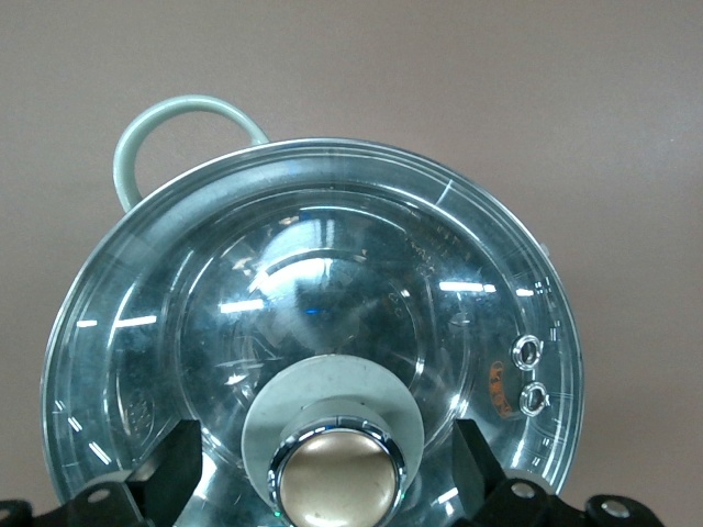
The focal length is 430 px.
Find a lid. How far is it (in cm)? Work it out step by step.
Pixel: (287, 253)
Opposite edges: (53, 332), (576, 332)
Apparent size = 576 - 53 = 523 px
Real size: about 23.1 cm
Depth = focal length * real size / apparent size = 430 * 23.1 / 523 = 19.0 cm
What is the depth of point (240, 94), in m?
0.30
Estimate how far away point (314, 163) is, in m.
0.17
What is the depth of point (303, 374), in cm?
15.9
